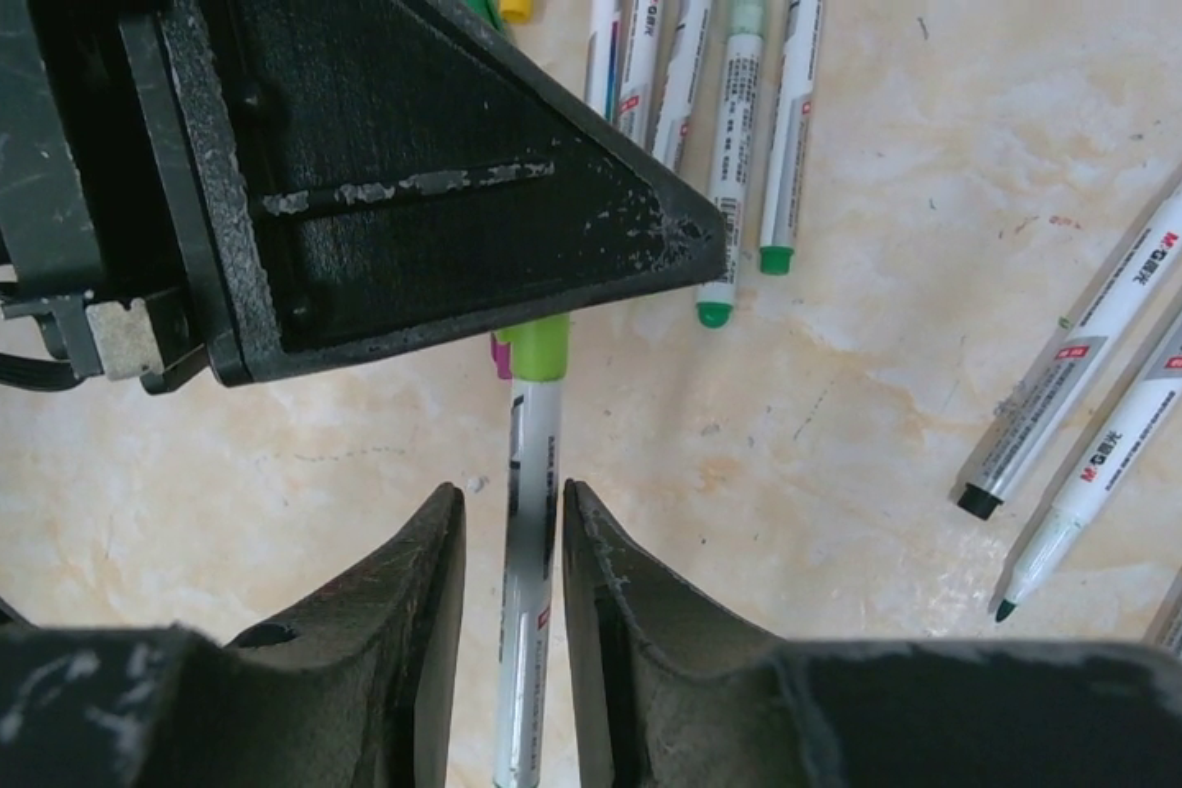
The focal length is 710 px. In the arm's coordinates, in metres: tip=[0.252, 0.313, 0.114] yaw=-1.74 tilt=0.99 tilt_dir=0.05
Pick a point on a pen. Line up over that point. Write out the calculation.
Pen: pixel (1159, 245)
Going straight down, the gripper lands at: (515, 496)
Gap right in the picture ≈ 0.153 m
Gap up in the picture ≈ 0.066 m
Picture right, in the arm's axes = (cos(yaw), sin(yaw)) = (cos(-1.74), sin(-1.74)) = (-0.168, -0.986)
Picture up, in the arm's axes = (-sin(yaw), cos(yaw)) = (0.986, -0.168)
Move = gap right × picture right + gap up × picture up = 0.153 × (-0.168, -0.986) + 0.066 × (0.986, -0.168) = (0.039, -0.162) m
New position = tip + move = (0.252, 0.313) + (0.039, -0.162) = (0.291, 0.151) m
Length of the move = √(0.039² + (-0.162)²) = 0.167 m
Already lined up (within 0.02 m)? 0.167 ≥ 0.02, so no
